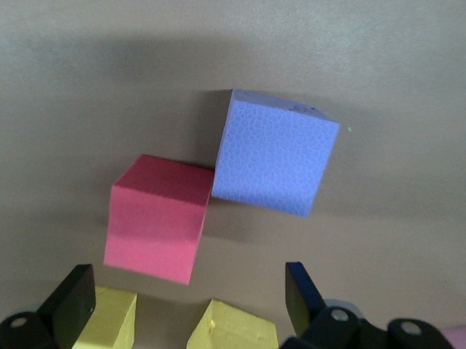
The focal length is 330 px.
Q: Nudging the red block located at (158,219) so it sits further from the image's vertical centre line means moving it which way, left or right?
Options: left | right
A: left
Q: In image coordinates where y increases downward, which object has the smaller y value: the red block located at (158,219) or the purple block located at (274,153)?
Options: the purple block | the red block
A: the purple block
Q: As the camera sees it, are both 'the gripper isn't right of the purple block located at (274,153)' and 'the purple block located at (274,153) isn't left of the gripper' true?
Options: no | yes
A: yes
Q: Would a leftward sideways sweep of the gripper, in the camera's view, be the direction that could clip the purple block located at (274,153)?
Options: no | yes
A: no
Q: If the photo were flipped vertically, which side would the red block located at (158,219) be on, left or right?
Options: left | right
A: left
